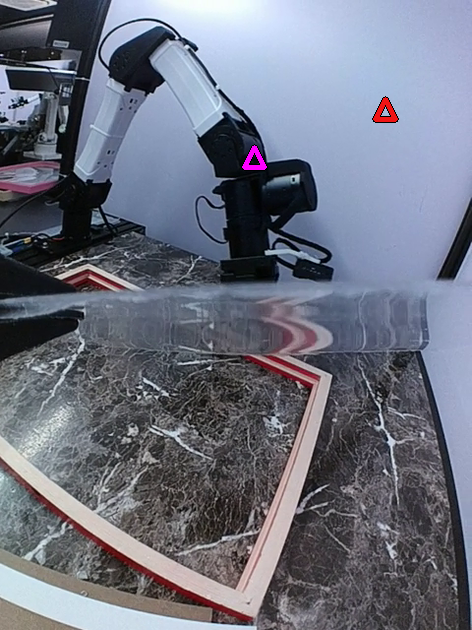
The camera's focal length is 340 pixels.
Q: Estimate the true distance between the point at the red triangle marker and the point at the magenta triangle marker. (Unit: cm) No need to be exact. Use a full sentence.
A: The direct distance between the point at the red triangle marker and the point at the magenta triangle marker works out to 38 centimeters.
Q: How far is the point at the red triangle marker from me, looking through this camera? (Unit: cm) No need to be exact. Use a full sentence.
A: As far as I can tell, the point at the red triangle marker is 57 centimeters from the camera.
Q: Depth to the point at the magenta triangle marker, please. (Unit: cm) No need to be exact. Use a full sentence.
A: From the lens, the point at the magenta triangle marker is about 42 centimeters away.
